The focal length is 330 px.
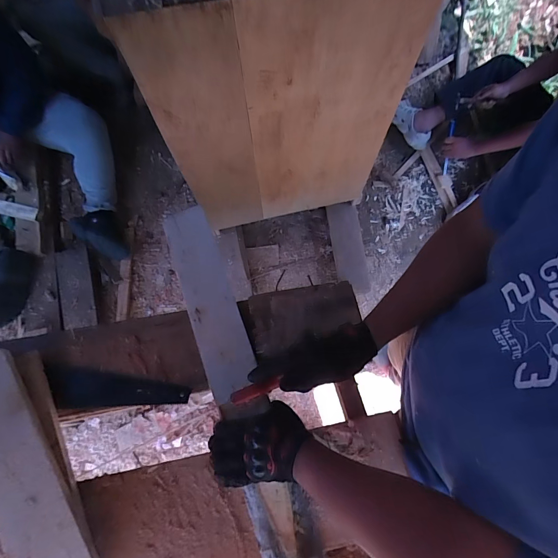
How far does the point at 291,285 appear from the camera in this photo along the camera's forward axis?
1343 millimetres

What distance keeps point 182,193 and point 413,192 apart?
40.31 inches

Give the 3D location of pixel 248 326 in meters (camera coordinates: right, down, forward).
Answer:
(-0.055, 0.086, 0.625)

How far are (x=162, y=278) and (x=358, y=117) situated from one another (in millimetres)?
989

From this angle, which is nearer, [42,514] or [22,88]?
[42,514]

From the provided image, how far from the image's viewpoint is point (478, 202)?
44.2 centimetres

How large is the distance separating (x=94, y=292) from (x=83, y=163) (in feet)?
1.980

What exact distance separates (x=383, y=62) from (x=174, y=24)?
42.4 centimetres

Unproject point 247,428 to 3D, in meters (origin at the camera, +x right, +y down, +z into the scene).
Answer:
(-0.049, 0.236, 0.541)

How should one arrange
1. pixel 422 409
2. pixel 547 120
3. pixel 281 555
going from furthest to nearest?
pixel 281 555
pixel 422 409
pixel 547 120

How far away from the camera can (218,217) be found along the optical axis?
3.782ft

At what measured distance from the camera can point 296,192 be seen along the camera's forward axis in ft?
3.696

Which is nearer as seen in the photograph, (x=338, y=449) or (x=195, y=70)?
(x=338, y=449)

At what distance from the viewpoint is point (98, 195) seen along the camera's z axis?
142.7 cm

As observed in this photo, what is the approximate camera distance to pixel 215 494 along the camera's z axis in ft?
1.810

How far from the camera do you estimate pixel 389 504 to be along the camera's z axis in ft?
1.141

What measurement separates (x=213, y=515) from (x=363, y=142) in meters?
0.937

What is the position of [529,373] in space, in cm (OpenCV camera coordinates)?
(19.0, 7.1, 24.4)

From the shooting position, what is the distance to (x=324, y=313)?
61.7 centimetres

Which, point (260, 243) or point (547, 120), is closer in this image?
point (547, 120)

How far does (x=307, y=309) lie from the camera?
0.616m

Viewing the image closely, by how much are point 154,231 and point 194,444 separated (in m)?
0.858

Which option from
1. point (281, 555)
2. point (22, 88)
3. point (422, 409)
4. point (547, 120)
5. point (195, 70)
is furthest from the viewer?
point (22, 88)
